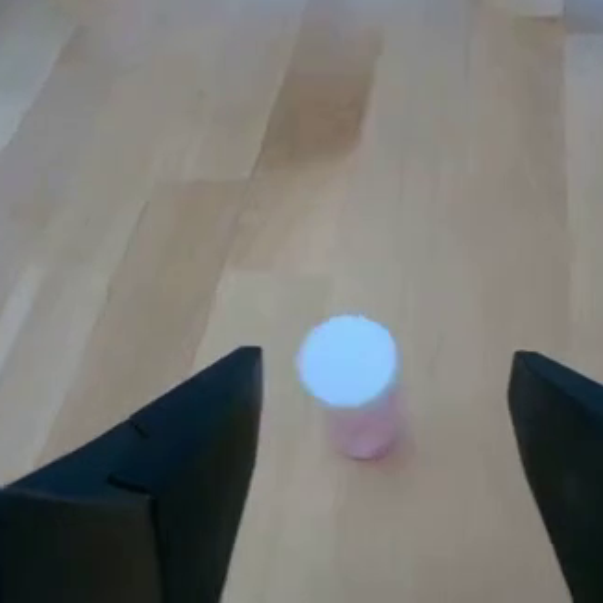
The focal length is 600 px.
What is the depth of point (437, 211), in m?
0.26
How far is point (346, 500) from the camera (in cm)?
20.1
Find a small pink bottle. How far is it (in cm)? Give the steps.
Pixel: (348, 359)
Edges: (307, 389), (396, 384)
Apparent span = √((396 - 307)² + (389 - 384)²) = 89 px
Real span ≈ 2.3 cm
Depth = focal length × real span / apparent span = 600 × 2.3 / 89 = 15.5 cm
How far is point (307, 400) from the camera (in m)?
0.22
